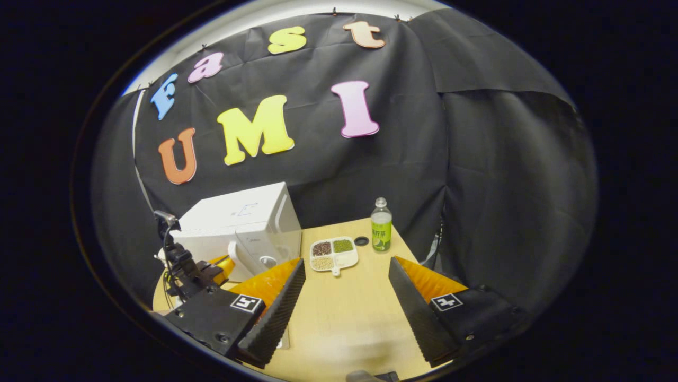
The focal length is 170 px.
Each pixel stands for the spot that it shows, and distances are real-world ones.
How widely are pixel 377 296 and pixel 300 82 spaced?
93.4cm

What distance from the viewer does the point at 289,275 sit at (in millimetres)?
109

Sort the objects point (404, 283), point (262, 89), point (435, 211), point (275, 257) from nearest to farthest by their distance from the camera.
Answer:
point (404, 283)
point (275, 257)
point (262, 89)
point (435, 211)

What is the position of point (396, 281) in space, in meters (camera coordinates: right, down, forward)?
(0.045, 0.079, 0.114)

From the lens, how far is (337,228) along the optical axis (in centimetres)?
70.3

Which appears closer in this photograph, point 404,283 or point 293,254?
point 404,283

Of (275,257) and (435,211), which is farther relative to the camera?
(435,211)

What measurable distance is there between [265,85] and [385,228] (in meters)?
0.829

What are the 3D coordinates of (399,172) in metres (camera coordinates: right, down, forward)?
(0.277, -0.124, 0.766)

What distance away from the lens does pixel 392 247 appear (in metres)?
0.532

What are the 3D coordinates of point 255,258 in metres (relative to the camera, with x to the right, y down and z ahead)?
(-0.221, 0.183, 0.366)

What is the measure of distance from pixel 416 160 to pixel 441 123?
26.1 centimetres

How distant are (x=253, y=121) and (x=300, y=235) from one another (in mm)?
611

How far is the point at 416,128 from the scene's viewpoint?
2.241 feet

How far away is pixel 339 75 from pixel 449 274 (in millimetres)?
1425

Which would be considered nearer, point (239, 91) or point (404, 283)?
point (404, 283)

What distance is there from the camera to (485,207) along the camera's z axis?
20.36 inches

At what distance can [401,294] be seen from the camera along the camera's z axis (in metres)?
0.099

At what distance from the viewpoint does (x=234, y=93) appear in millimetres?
530

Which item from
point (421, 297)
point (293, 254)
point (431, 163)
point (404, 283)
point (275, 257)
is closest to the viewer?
point (421, 297)

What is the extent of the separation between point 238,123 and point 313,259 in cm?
73.1

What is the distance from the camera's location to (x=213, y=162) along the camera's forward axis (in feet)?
2.058

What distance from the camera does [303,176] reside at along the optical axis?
0.744 metres
